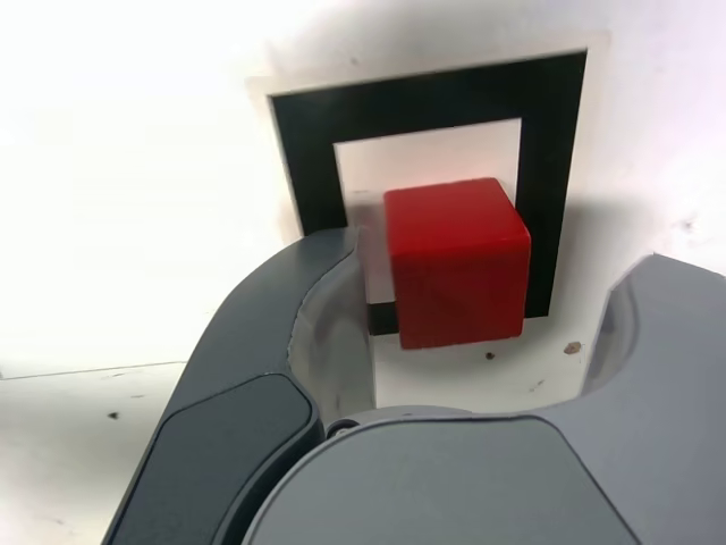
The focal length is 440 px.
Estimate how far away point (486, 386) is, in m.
0.22
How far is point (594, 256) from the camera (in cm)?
17.4
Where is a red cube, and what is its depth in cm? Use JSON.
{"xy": [459, 243], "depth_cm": 12.5}
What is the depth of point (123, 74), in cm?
13.3
